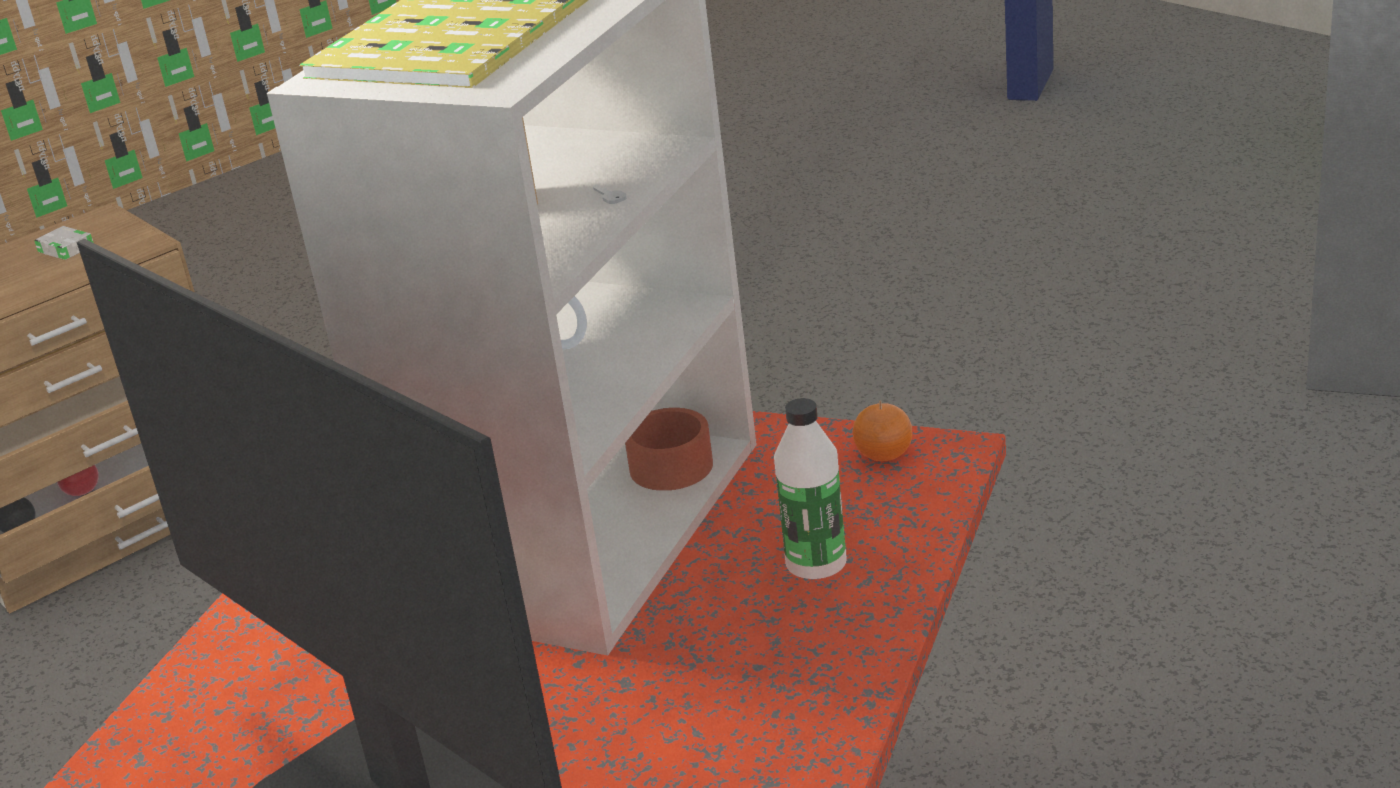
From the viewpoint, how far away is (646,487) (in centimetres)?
191.8

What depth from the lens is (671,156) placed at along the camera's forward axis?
5.785 feet

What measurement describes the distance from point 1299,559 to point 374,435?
6.907 feet

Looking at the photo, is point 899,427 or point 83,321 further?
point 83,321

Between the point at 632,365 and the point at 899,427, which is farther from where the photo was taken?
the point at 899,427

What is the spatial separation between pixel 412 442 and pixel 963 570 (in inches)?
76.54

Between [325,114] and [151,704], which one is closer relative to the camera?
[325,114]

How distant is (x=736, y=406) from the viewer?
1.960 m

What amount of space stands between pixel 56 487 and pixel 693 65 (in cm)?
208.7

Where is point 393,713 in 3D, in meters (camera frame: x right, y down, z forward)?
(-0.256, 0.267, 1.494)

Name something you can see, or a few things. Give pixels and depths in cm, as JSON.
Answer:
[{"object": "key", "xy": [610, 195], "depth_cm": 169.0}]

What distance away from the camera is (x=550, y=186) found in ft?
5.688

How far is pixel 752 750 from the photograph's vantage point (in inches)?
61.71

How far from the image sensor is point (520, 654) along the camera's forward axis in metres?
1.232

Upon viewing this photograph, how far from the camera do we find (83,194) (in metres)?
4.709

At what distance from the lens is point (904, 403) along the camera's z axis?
350.6 centimetres

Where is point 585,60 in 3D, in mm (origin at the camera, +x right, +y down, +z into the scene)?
(-98, -285, 1527)

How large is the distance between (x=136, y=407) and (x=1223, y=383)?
240.3 cm
